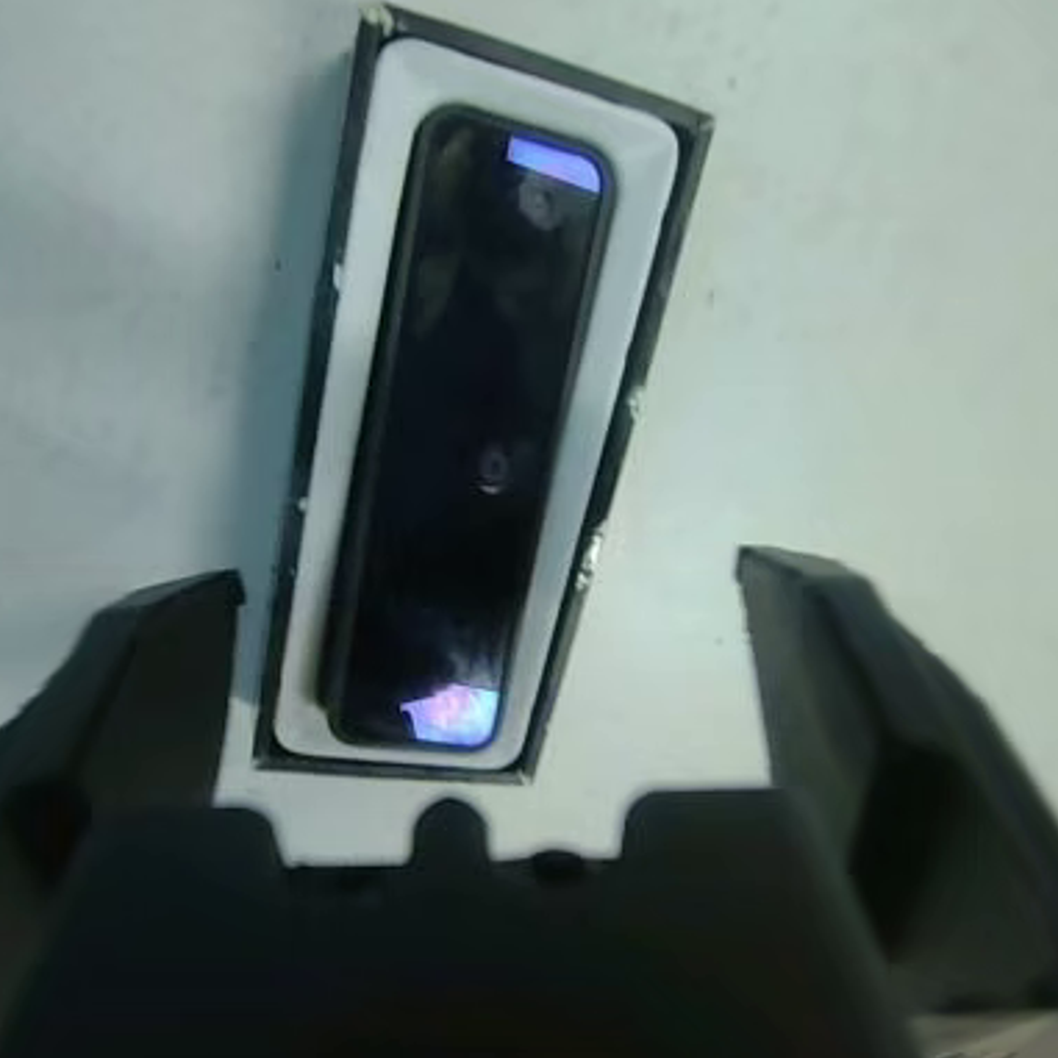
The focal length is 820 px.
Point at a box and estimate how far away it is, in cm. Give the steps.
Pixel: (637, 317)
Opposite edges: (425, 776), (538, 57)
Apparent size = √((538 − 425)² + (776 − 57)²) = 728 px
Real size ≈ 10.7 cm
Distance from the camera = focal length × real size ÷ apparent size = 820 × 10.7 ÷ 728 = 12.1 cm
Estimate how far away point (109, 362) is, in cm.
12.6
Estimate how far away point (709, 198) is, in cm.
13.8
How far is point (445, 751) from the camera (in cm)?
14.0
